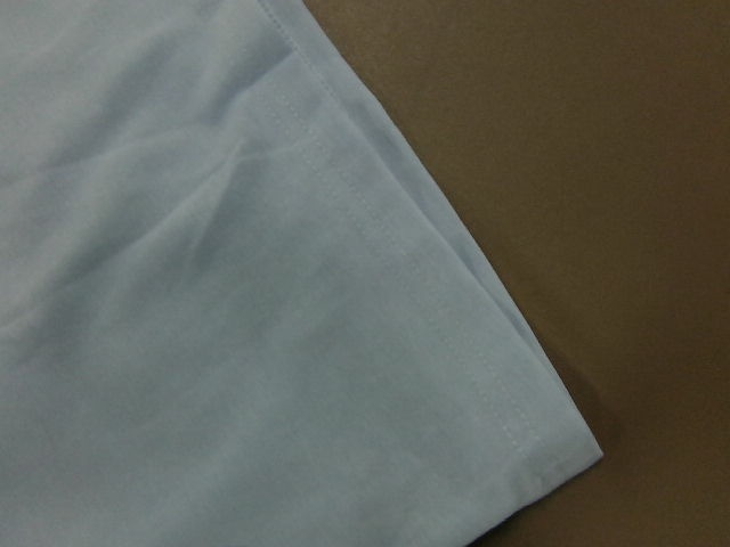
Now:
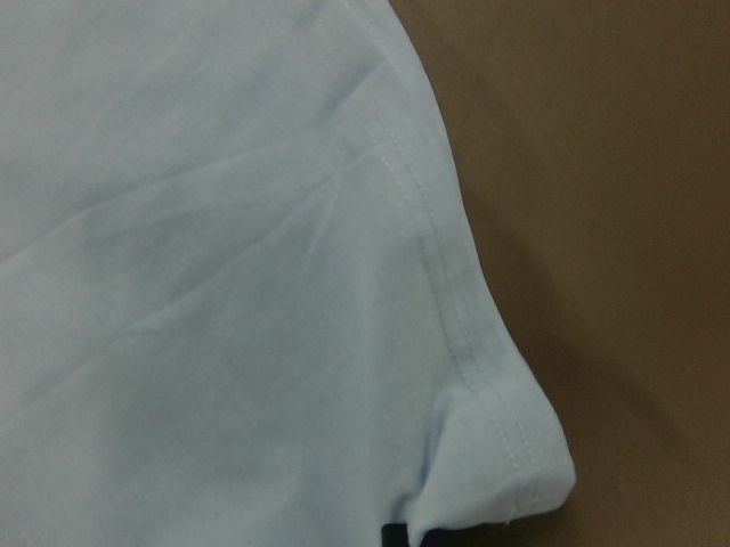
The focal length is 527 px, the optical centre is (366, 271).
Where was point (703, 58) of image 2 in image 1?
[647, 98]
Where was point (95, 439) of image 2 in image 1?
out of view
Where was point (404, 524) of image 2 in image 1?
out of view
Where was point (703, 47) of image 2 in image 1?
[647, 86]
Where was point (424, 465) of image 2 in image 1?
out of view
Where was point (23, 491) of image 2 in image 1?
out of view
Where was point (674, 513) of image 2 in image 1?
out of view
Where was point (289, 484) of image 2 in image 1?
out of view
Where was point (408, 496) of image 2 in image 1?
out of view
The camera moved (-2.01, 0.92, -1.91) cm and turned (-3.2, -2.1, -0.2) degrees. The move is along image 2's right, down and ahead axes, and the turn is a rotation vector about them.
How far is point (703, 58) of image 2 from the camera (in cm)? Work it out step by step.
In image 1: (647, 98)
Lens distortion: small
Without the rotation = (647, 98) rotated by (3.2, 2.1, 0.2) degrees = (679, 62)
Parallax in x = 679 - 703 = -24 px
Pixels from centre = 679 - 366 = 313 px
Depth = (focal length · move right - pixels from centre · move ahead) / parallax = (527 · (-2.01) - 313 · (-1.91)) / (-24) = (-1059.27 - (-597.83)) / (-24) = -461.44 / (-24) = 19.2 cm
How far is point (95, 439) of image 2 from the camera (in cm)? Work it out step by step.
In image 1: out of view, so can't triangulate
Estimated depth ≈ 19.4 cm
